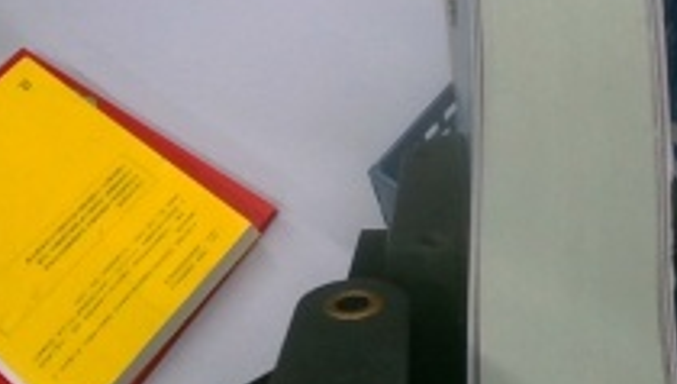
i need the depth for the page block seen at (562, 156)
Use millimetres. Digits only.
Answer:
72
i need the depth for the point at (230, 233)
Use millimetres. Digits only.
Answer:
436
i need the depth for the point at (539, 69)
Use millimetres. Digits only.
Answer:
74
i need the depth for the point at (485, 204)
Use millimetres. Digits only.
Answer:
73
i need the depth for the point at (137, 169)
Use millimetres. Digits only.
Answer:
467
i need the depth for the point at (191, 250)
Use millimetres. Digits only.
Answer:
437
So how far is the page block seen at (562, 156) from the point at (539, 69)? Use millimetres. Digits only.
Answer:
10
